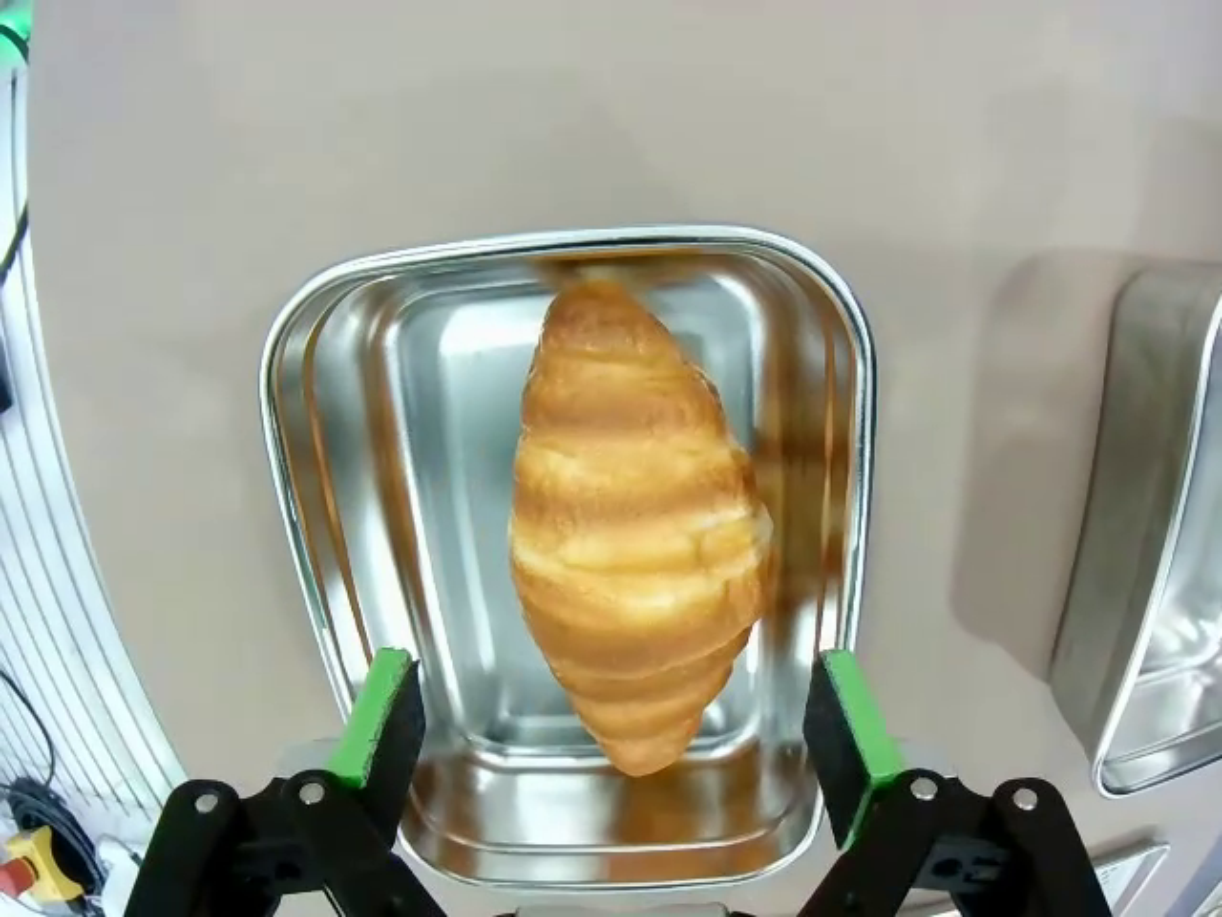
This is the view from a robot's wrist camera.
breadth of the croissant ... 6.4 cm
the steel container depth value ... 15.0 cm
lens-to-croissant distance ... 15.6 cm
